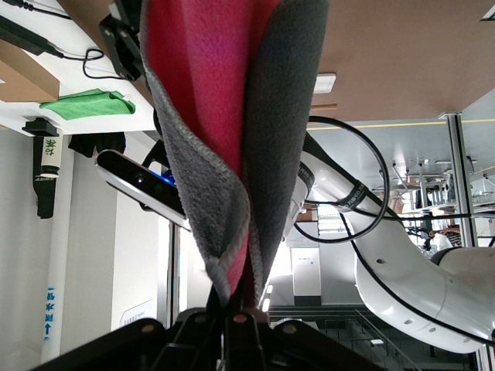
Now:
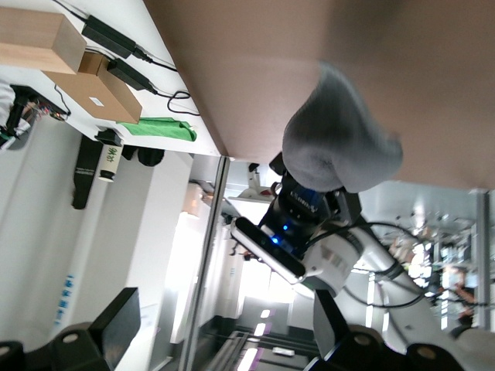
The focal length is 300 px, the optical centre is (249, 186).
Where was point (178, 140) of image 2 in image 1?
[117, 115]
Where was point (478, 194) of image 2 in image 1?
[448, 118]
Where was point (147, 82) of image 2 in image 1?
[45, 42]
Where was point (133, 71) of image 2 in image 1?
[19, 28]
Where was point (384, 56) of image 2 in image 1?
out of view
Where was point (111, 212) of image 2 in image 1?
[82, 215]
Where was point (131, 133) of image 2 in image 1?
[63, 118]
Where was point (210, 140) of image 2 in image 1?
[152, 109]
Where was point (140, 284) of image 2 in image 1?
[129, 283]
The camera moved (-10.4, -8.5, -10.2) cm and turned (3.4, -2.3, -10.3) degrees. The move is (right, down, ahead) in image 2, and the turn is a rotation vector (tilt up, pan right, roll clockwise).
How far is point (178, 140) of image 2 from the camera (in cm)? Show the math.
In image 1: (117, 115)
Lens distortion: small
With the camera's turn undone = (117, 115) rotated by (-3.4, 2.3, 10.3) degrees = (146, 114)
Shift in x = 146 - 178 = -32 px
Pixels from centre = 146 - 249 = -103 px
Depth = (focal length × move right - pixels from centre × move ahead) / shift = (300 × (-10.4) - (-103) × (-10.2)) / (-32) = (-3120 - 1050.6) / (-32) = -4170.6 / (-32) = 130.3 cm
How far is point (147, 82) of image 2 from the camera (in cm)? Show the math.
In image 1: (45, 42)
Lens distortion: small
With the camera's turn undone = (45, 42) rotated by (-3.4, 2.3, 10.3) degrees = (93, 35)
Shift in x = 93 - 147 = -54 px
Pixels from centre = 93 - 249 = -156 px
Depth = (focal length × move right - pixels from centre × move ahead) / shift = (300 × (-10.4) - (-156) × (-10.2)) / (-54) = (-3120 - 1591.2) / (-54) = -4711.2 / (-54) = 87.2 cm
